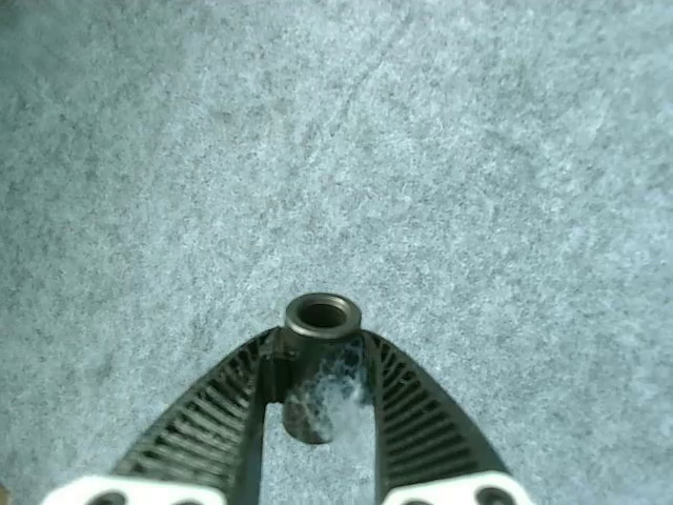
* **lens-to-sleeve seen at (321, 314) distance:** 0.12 m
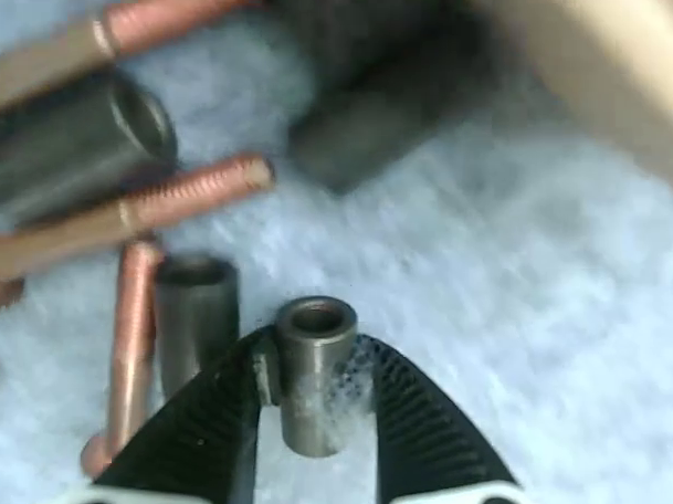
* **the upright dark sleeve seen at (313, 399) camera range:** 0.11 m
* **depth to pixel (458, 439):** 0.09 m
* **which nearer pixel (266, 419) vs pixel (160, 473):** Pixel (160, 473)
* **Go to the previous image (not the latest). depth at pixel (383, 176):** 0.18 m
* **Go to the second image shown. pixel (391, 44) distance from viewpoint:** 0.09 m
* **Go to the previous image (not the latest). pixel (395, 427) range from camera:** 0.09 m
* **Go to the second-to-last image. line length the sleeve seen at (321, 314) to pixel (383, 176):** 0.08 m
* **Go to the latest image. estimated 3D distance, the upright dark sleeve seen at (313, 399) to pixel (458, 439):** 0.03 m
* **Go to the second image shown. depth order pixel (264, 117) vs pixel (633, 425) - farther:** Pixel (633, 425)
